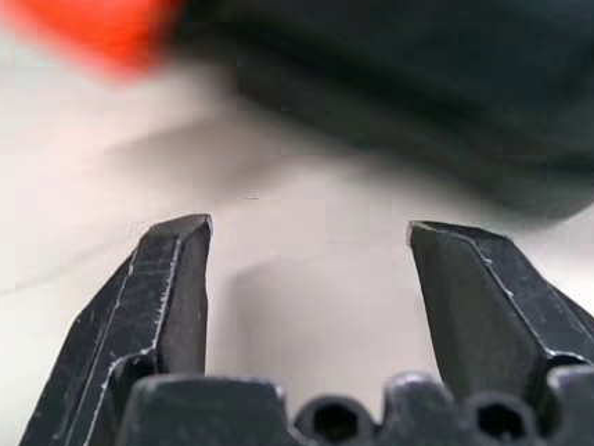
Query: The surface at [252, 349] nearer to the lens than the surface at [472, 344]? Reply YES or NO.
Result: NO
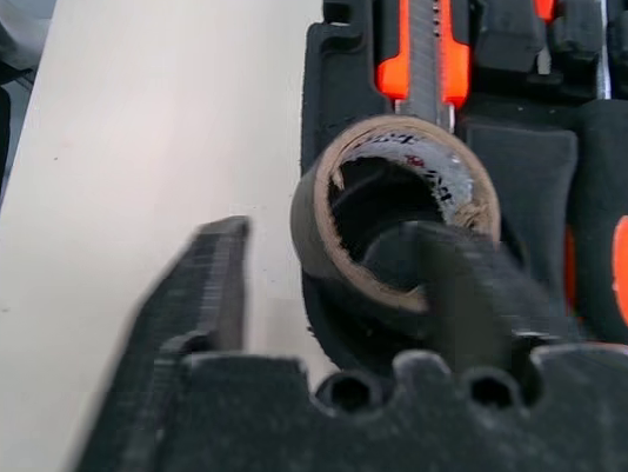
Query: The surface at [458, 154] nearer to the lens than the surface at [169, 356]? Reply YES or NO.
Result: NO
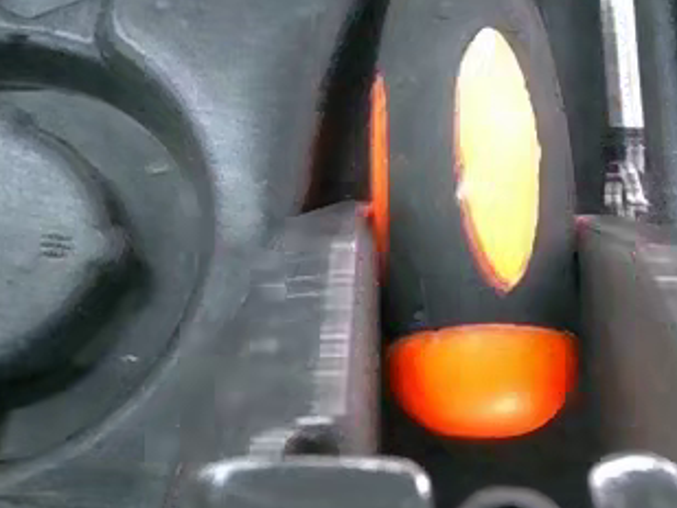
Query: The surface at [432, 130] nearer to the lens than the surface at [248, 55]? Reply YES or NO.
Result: YES
